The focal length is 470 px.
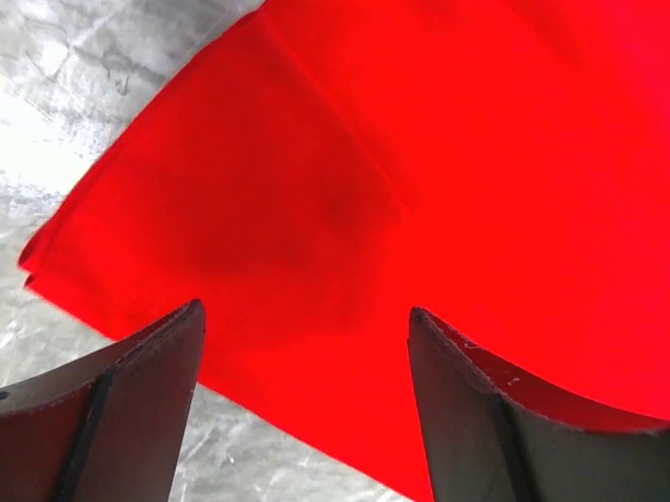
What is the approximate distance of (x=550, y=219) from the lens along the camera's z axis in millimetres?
230

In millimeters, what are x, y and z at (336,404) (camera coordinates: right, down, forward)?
(1, 80, 243)

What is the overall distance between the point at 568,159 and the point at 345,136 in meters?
0.109

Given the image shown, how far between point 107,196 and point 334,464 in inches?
7.67

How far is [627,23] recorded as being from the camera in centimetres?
19.3

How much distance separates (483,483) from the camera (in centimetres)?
7.9

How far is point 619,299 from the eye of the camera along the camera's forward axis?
0.279 meters

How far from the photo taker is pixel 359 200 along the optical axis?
0.645 ft

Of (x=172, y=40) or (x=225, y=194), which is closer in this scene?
(x=172, y=40)

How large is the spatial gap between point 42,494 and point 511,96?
0.655ft

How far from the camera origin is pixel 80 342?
19.0 cm

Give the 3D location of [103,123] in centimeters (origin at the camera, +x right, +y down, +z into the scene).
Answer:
(-7.9, -4.3, 15.7)

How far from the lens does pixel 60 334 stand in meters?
0.186

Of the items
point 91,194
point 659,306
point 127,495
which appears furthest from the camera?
point 659,306

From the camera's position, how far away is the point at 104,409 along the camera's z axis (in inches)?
3.23

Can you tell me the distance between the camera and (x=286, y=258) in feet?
0.649

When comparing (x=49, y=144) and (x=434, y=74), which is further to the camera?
(x=434, y=74)

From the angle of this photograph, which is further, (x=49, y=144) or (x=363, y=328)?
(x=363, y=328)

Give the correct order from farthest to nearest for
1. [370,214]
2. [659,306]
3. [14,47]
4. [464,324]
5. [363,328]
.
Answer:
[659,306]
[464,324]
[363,328]
[370,214]
[14,47]

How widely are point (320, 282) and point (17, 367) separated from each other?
5.14 inches

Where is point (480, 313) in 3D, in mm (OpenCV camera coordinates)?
(77, 33, 250)

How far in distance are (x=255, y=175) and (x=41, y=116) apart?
7.3 cm

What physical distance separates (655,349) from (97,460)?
348mm
